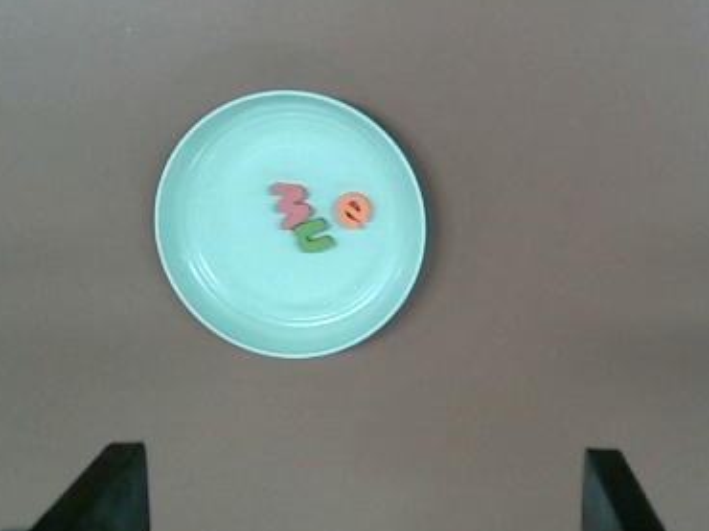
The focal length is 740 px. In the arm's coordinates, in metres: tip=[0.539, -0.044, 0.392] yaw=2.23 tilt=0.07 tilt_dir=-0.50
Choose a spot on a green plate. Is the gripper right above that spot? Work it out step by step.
Green plate: pixel (225, 248)
Going straight down, the gripper lands at: (435, 198)
Gap right in the picture ≈ -0.159 m
Gap up in the picture ≈ -0.037 m
Picture right, in the arm's axes = (cos(yaw), sin(yaw)) = (cos(2.23), sin(2.23)) = (-0.612, 0.790)
Picture up, in the arm's axes = (-sin(yaw), cos(yaw)) = (-0.790, -0.612)
Move = gap right × picture right + gap up × picture up = -0.159 × (-0.612, 0.790) + (-0.037) × (-0.790, -0.612) = (0.127, -0.103) m
New position = tip + move = (0.539, -0.044) + (0.127, -0.103) = (0.666, -0.147) m
Distance to move = √(0.127² + (-0.103)²) = 0.164 m
Lined up (within 0.02 m)? 0.164 ≥ 0.02, so no
